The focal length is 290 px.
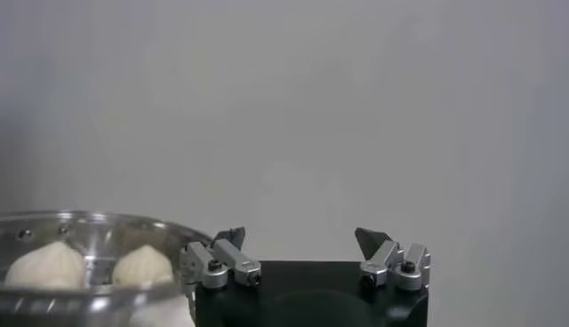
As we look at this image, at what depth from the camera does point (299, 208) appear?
1.872ft

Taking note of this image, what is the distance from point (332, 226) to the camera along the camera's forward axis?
54.1 centimetres

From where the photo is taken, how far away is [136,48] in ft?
2.643

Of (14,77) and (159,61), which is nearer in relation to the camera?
(159,61)

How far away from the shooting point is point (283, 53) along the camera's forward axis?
2.110ft

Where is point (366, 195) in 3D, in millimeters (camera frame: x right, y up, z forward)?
(144, -57, 530)

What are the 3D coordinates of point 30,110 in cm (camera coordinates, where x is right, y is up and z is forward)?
(-82.7, 17.4, 92.8)

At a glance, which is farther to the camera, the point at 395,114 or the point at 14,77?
the point at 14,77

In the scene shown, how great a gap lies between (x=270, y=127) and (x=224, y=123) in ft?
0.420

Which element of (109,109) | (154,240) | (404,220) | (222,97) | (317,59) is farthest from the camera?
(109,109)

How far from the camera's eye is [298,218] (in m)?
0.568

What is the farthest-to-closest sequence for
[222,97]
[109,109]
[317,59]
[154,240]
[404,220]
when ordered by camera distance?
[109,109] → [222,97] → [317,59] → [404,220] → [154,240]

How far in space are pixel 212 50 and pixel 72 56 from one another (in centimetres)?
49.0

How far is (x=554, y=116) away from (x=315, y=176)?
43.4 cm

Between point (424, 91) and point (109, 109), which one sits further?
point (109, 109)

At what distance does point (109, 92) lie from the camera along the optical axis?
0.846 meters

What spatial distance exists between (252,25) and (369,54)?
28.8cm

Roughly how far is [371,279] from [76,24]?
1.082 metres

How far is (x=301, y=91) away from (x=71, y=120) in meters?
0.753

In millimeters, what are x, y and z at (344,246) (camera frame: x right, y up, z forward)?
(104, -150, 534)

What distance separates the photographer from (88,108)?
873 mm

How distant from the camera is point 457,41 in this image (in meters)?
0.546

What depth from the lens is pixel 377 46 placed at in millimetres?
577
